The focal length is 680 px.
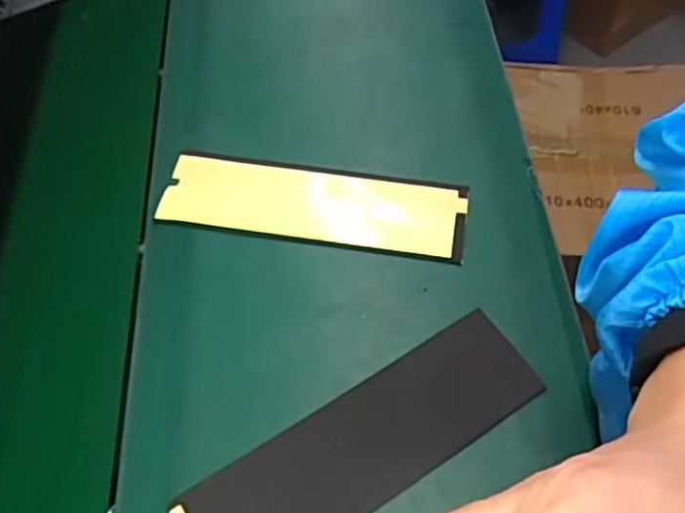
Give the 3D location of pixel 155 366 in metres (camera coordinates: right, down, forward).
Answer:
(-0.159, 0.093, 0.604)

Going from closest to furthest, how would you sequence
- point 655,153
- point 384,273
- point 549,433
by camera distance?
1. point 655,153
2. point 549,433
3. point 384,273

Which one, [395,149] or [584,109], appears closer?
[395,149]

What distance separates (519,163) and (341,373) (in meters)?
0.29

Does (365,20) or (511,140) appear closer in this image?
(511,140)

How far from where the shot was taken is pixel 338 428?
55.8 cm

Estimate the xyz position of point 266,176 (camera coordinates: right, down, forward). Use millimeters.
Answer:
(-78, -83, 705)

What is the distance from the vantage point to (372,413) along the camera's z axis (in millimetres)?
561

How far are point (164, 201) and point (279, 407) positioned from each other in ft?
0.81

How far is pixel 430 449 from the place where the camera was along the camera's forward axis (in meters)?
0.55

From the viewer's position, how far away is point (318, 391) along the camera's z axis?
583 mm

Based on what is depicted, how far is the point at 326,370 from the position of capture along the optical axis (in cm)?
59.3

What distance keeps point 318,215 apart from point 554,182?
0.60m

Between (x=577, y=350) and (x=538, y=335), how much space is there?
0.162 ft

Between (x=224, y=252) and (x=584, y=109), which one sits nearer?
(x=224, y=252)

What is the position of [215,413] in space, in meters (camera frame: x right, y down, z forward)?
(-0.103, 0.128, 0.577)

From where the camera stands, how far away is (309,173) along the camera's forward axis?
69.7 cm

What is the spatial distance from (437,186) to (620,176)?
608 mm

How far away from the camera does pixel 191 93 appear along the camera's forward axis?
2.569 feet

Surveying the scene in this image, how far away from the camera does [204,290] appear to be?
64.0 cm

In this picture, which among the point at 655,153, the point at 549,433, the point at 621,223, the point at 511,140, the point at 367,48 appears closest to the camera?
the point at 621,223

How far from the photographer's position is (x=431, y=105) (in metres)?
0.77

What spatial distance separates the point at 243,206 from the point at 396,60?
0.935 feet
